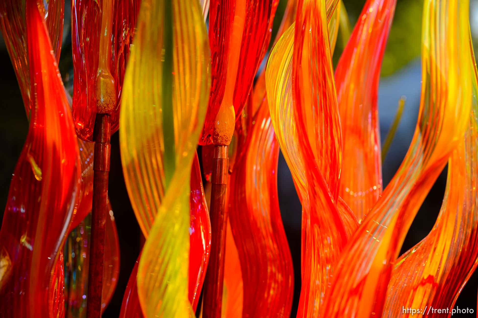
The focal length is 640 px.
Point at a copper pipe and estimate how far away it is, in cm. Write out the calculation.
Pixel: (98, 215)
Opposite edges: (93, 317), (103, 113)
Span in pixels = sqrt((103 - 93)**2 + (317 - 113)**2) = 204 px
True span ~ 26.1 cm
Distance = focal length * true span / span in pixels = 640 * 26.1 / 204 = 81.9 cm
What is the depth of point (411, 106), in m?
1.10
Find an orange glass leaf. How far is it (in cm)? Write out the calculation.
Pixel: (260, 223)
Opposite edges: (264, 103), (267, 315)
Span in pixels = sqrt((267 - 264)**2 + (315 - 103)**2) = 212 px
True span ~ 31.1 cm
Distance = focal length * true span / span in pixels = 640 * 31.1 / 212 = 93.9 cm
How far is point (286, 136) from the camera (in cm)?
86.7
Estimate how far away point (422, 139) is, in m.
0.81
